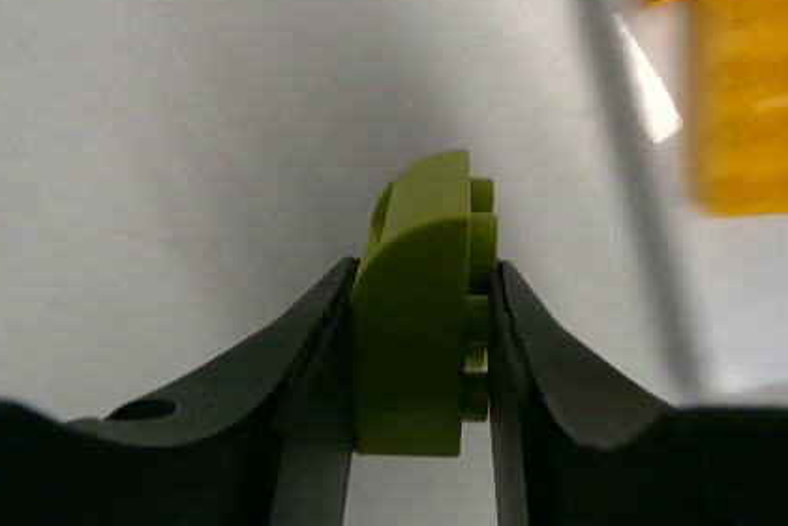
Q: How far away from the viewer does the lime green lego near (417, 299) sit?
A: 12.5 cm
